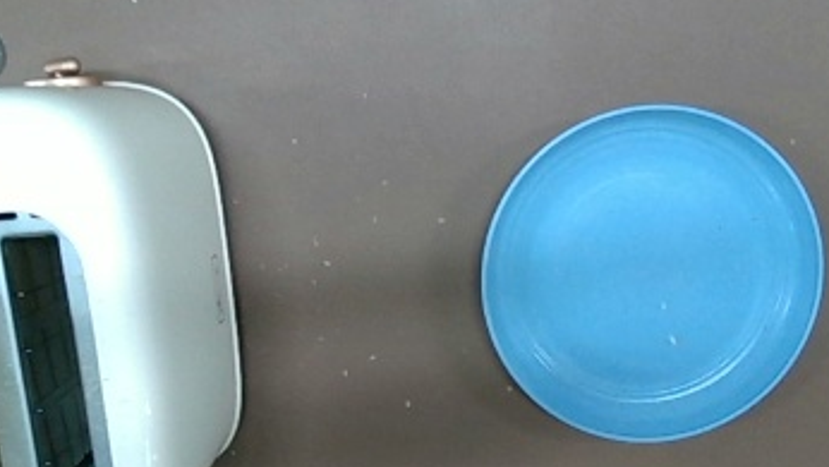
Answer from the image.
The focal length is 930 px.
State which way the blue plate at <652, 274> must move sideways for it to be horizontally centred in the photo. left
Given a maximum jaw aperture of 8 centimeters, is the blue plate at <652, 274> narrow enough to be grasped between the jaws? nope
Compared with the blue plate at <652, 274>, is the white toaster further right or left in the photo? left
